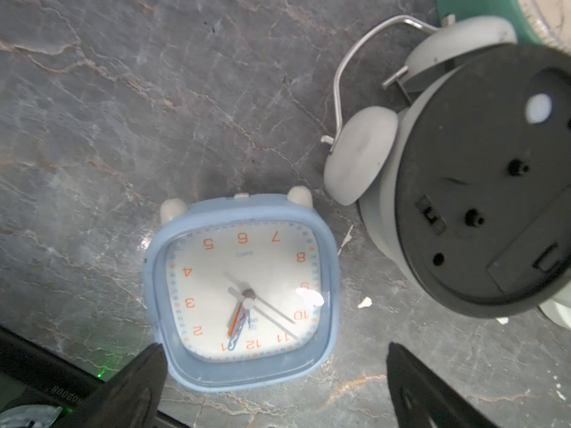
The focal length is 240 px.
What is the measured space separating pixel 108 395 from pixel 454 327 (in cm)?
21.7

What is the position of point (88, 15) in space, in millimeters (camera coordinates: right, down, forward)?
(-103, -97, 122)

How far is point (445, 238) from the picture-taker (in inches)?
4.53

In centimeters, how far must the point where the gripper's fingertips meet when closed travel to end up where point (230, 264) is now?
4.0

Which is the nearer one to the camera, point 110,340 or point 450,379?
point 110,340

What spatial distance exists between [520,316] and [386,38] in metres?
0.22

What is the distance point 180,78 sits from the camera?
0.13 metres

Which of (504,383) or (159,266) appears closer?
(159,266)

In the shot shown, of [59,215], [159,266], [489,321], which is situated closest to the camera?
[159,266]

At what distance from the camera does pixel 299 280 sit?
11.5cm

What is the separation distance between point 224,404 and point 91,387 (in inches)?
3.31

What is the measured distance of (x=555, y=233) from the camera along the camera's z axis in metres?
0.13

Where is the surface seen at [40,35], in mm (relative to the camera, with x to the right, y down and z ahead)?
(-126, -87, 119)

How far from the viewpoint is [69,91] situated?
124 mm

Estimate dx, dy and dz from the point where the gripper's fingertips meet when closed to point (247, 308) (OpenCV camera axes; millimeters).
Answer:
(-15, -8, 22)

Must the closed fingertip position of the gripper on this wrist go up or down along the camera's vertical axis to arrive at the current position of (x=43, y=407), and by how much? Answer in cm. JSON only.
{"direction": "down", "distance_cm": 5.0}

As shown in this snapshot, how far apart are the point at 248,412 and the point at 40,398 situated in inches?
4.86

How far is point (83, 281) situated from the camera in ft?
0.45

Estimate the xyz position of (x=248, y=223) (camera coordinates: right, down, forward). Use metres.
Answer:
(-0.016, 0.004, 0.103)

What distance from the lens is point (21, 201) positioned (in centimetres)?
12.6

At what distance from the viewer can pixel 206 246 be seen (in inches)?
4.13

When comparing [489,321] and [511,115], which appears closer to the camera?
[511,115]

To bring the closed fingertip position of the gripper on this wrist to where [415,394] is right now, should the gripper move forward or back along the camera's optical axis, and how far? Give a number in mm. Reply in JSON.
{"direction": "back", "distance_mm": 19}

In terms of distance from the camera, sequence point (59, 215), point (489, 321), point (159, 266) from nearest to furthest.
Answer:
point (159, 266) < point (59, 215) < point (489, 321)

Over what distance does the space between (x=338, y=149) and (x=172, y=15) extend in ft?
0.37

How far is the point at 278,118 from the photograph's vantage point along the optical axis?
0.471 feet
